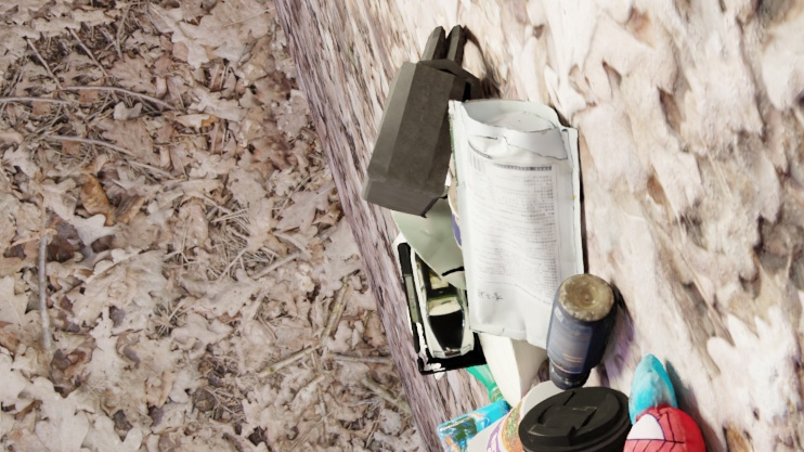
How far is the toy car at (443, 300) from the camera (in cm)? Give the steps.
Edges: (398, 237), (426, 374)
Actual size ≈ 17.6 cm
Size in the image = √((426 - 398)² + (374 - 237)²) = 140 px
Focal length ≈ 990 px
Distance = focal length · actual size / size in the image = 990 · 17.6 / 140 = 124.5 cm
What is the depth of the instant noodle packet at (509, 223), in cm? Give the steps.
Edges: (521, 100), (536, 347)
Actual size ≈ 23.4 cm
Size in the image = √((536 - 521)² + (347 - 100)²) = 247 px
Distance = focal length · actual size / size in the image = 990 · 23.4 / 247 = 93.8 cm
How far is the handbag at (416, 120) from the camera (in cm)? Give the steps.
Edges: (463, 26), (389, 209)
Actual size ≈ 21.6 cm
Size in the image = √((463 - 389)² + (209 - 26)²) = 197 px
Distance = focal length · actual size / size in the image = 990 · 21.6 / 197 = 108.5 cm
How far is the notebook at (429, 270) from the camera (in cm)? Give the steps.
Edges: (436, 172), (469, 364)
Actual size ≈ 26.9 cm
Size in the image = √((469 - 436)² + (364 - 172)²) = 195 px
Distance = focal length · actual size / size in the image = 990 · 26.9 / 195 = 136.6 cm
